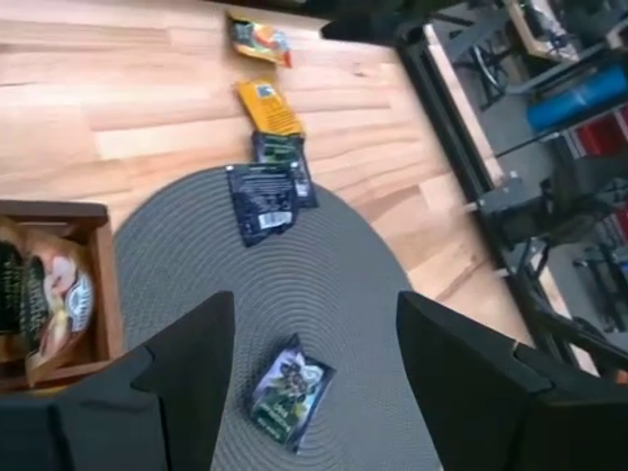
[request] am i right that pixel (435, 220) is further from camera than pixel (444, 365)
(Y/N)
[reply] Y
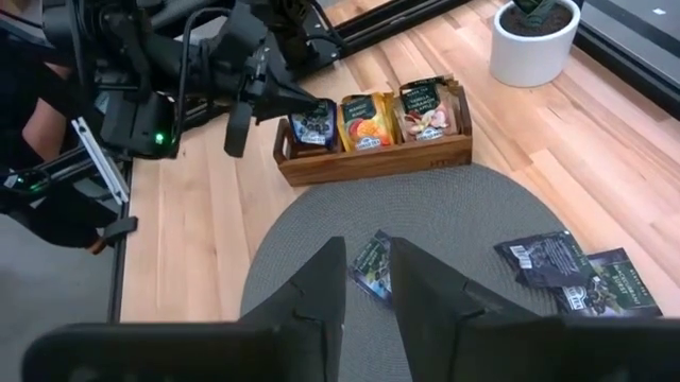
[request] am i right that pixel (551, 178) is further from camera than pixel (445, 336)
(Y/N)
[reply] Y
